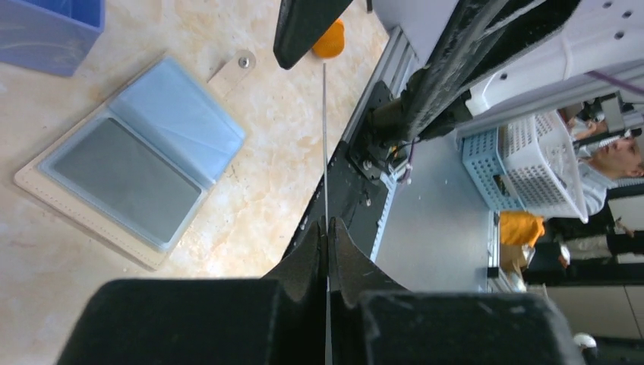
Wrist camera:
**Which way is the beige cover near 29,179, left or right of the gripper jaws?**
Left.

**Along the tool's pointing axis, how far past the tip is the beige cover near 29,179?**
48mm.

